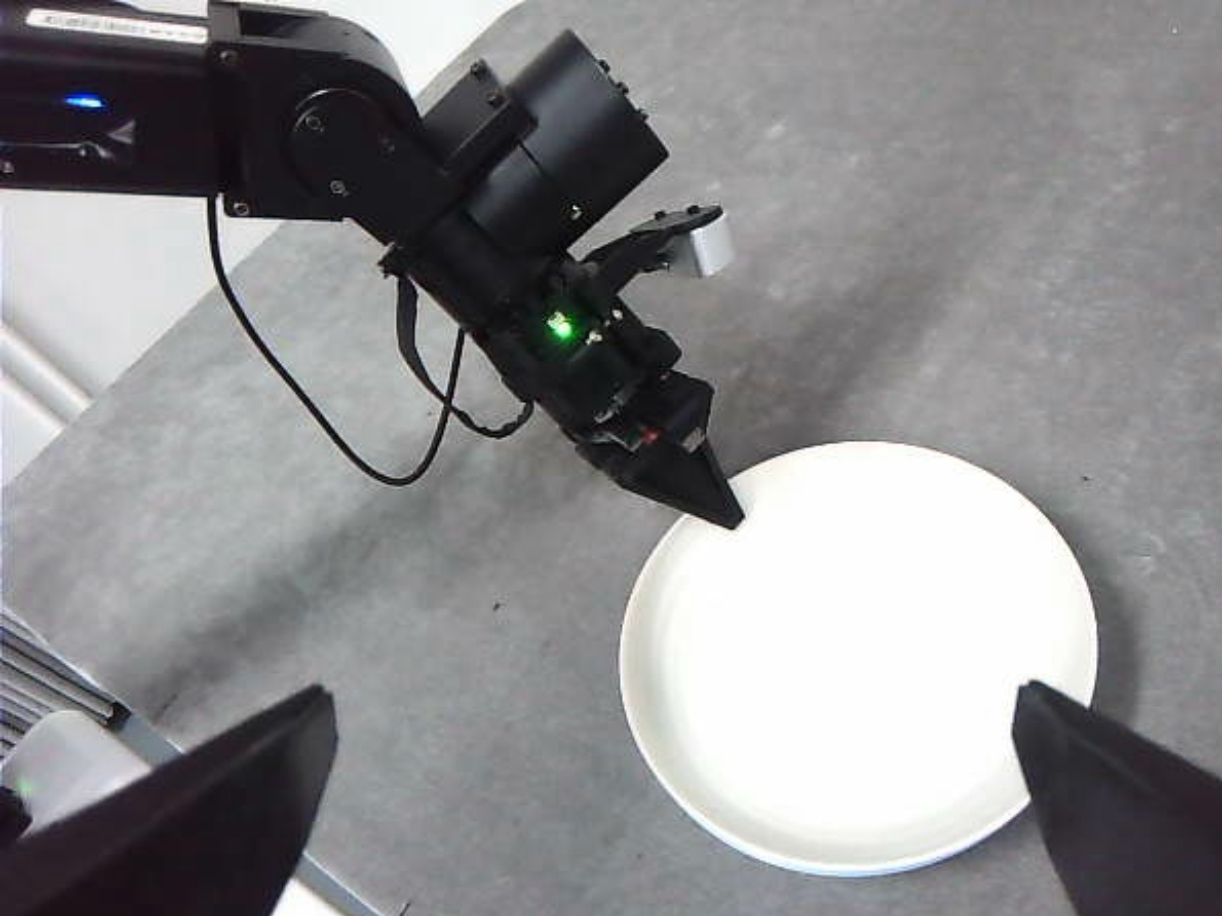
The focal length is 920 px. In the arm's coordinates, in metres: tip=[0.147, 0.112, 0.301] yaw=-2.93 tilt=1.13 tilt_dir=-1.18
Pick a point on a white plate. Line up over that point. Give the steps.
White plate: at (863, 658)
Going straight down, the gripper lands: below the image
Error right in the image ≈ -0.006 m
Error up in the image ≈ 0.165 m
Image right, in the arm's axes = (cos(yaw), sin(yaw)) = (cos(-2.93), sin(-2.93)) = (-0.978, -0.210)
Image up, in the arm's axes = (-sin(yaw), cos(yaw)) = (0.210, -0.978)
Move = error right * image right + error up * image up = -0.006 * (-0.978, -0.210) + 0.165 * (0.210, -0.978) = (0.041, -0.160) m
Goal = tip + move = (0.147, 0.112) + (0.041, -0.160) = (0.188, -0.048) m
Length of the move = sqrt(0.041^2 + (-0.160)^2) = 0.165 m
Already lined up (within 0.02 m)? 0.165 >= 0.02, so no
